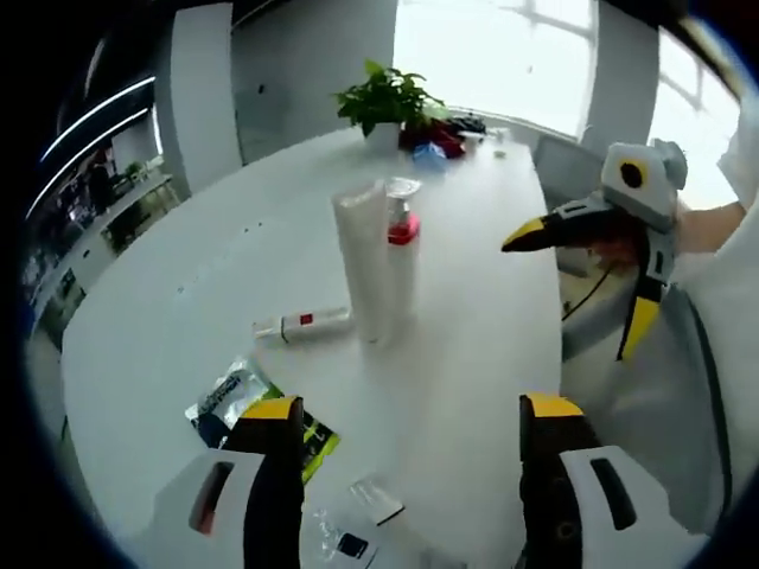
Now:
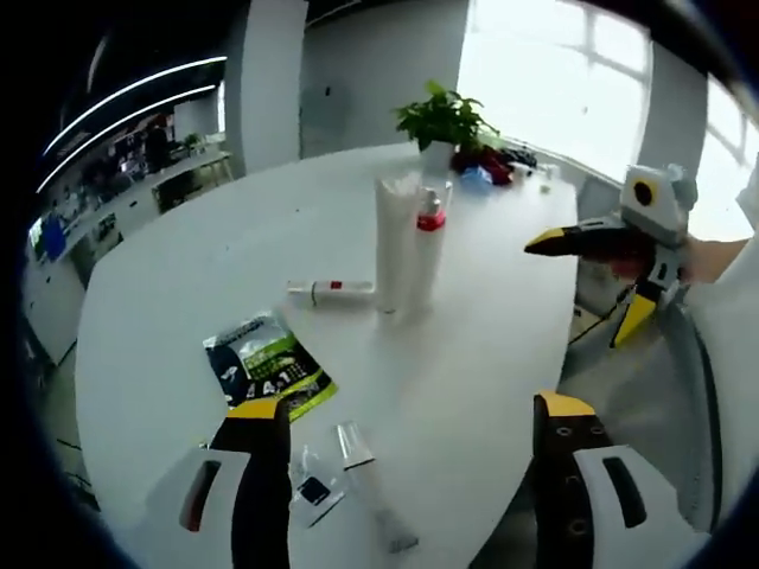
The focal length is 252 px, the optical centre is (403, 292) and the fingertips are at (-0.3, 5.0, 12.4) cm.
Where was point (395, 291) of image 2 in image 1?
[376, 318]
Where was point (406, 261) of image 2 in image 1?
[382, 283]
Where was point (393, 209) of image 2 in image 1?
[358, 228]
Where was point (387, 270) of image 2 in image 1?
[362, 296]
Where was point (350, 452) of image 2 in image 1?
[377, 506]
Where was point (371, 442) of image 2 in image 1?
[391, 490]
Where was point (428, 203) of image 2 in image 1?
[397, 211]
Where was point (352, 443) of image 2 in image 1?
[377, 498]
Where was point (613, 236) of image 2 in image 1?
[597, 219]
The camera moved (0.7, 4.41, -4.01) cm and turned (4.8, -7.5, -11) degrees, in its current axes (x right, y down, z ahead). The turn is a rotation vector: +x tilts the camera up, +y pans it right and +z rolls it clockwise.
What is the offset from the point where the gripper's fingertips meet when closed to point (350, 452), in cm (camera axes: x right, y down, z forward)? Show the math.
Match in image 1: (377, 506)
Lens distortion: too large to triangulate
Estimated depth ≈ 17.4 cm
Right of the camera ≈ -4.4 cm
Down from the camera ≈ 13.2 cm
Offset = (right, down, depth) - fingertips = (-4.4, 13.2, 17.4) - (-0.3, 5.0, 12.4) = (-4.1, 8.2, 5.0) cm
Between the fingers? no
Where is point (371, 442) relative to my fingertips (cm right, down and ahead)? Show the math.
Match in image 1: (391, 490)
Lens distortion: too large to triangulate
Estimated depth ≈ 20.1 cm
Right of the camera ≈ -3.0 cm
Down from the camera ≈ 13.9 cm
Offset = (right, down, depth) - fingertips = (-3.0, 13.9, 20.1) - (-0.3, 5.0, 12.4) = (-2.7, 8.9, 7.7) cm
Between the fingers? no
